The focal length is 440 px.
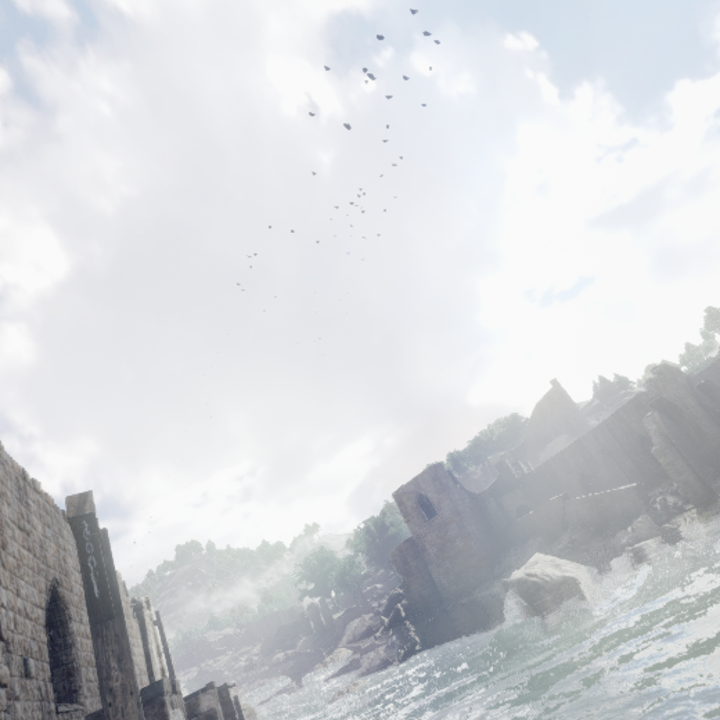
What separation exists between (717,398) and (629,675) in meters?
24.9

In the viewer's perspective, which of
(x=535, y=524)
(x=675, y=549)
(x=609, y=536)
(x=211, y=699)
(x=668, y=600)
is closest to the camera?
(x=211, y=699)

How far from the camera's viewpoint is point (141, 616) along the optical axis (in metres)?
23.2

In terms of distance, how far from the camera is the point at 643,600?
60.7 feet

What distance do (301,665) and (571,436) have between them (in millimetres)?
52231

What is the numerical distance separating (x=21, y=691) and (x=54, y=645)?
4142mm

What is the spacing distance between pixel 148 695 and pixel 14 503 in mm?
6808

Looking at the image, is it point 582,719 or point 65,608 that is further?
point 65,608

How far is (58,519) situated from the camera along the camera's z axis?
14440mm

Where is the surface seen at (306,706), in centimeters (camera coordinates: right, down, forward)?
(-378, 2564, 3107)

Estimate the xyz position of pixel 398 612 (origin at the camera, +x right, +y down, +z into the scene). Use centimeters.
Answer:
(411, 2625, 4355)

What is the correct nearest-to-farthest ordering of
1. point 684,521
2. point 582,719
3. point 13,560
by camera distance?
point 13,560, point 582,719, point 684,521

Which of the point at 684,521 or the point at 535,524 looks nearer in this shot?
the point at 684,521

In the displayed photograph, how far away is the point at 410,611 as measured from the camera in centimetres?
4381

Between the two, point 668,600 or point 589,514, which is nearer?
point 668,600

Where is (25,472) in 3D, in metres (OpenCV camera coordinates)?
(-8.99, 3.17, 12.56)

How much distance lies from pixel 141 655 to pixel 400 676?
56.8 feet

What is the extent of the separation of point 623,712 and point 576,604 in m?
11.3

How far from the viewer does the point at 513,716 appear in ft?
45.4

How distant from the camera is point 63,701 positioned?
11.5 meters

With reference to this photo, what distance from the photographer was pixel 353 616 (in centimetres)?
5484

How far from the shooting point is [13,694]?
8.31 meters

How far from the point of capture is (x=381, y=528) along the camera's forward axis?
7524 centimetres
